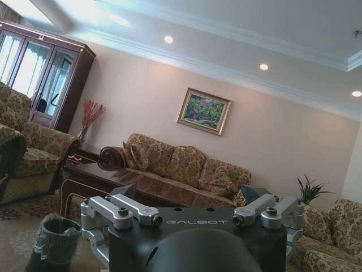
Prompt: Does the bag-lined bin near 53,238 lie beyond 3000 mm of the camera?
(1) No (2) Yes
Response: 1

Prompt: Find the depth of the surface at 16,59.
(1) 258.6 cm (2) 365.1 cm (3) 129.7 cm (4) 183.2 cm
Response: 2

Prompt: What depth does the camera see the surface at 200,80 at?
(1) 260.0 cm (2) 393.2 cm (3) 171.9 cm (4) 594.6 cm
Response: 2

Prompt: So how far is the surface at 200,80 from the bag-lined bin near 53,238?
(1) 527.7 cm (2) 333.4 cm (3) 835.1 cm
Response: 2

